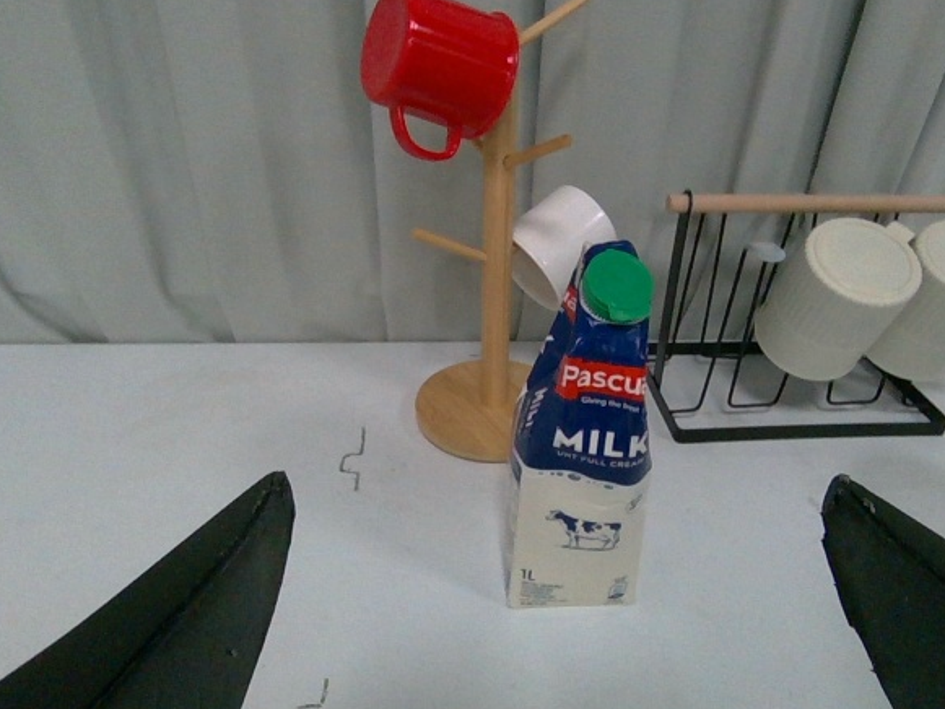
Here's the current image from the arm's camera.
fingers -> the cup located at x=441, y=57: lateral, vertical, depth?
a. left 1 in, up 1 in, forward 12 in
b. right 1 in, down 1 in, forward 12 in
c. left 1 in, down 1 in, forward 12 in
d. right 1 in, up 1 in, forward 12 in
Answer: a
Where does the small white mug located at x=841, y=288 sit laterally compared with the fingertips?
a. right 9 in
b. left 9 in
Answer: a
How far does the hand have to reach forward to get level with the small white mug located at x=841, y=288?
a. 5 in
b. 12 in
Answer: b
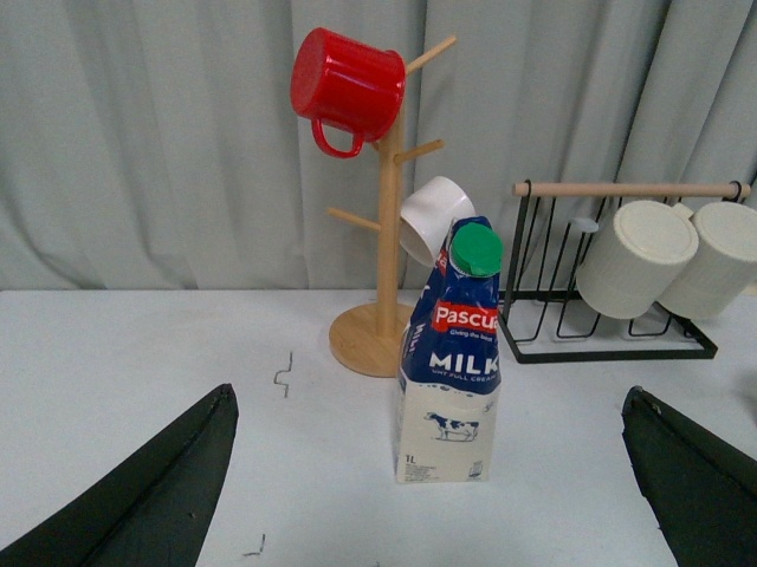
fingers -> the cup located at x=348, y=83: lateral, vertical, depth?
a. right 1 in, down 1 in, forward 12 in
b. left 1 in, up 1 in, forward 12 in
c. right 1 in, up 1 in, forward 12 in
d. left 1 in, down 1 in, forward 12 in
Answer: b
